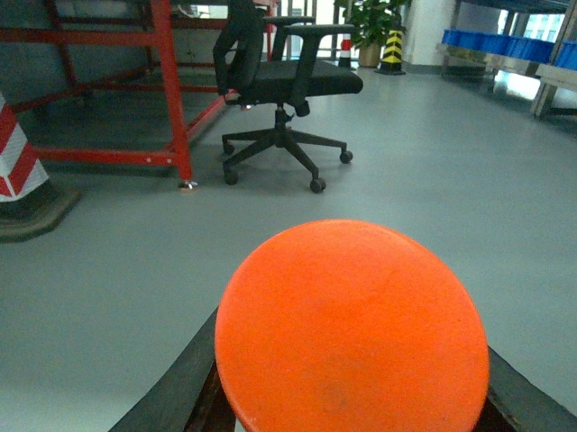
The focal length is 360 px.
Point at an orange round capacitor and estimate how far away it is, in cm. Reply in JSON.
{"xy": [352, 328], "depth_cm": 6.2}
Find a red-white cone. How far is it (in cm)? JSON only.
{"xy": [19, 162], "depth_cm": 118.2}
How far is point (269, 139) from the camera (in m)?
1.601
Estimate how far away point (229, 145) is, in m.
1.821
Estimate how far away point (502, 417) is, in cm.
6.2
